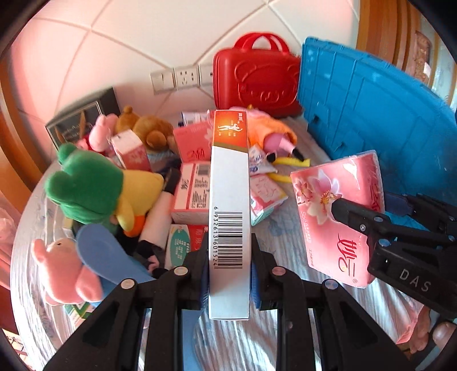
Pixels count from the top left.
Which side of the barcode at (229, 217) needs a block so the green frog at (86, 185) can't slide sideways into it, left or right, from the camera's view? Left.
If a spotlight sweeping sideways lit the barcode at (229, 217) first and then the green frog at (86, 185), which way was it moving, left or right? Left.
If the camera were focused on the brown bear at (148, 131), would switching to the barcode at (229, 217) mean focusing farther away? No.
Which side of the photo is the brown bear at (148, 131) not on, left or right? Right.
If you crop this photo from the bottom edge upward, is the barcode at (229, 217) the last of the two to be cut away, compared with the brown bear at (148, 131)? No.
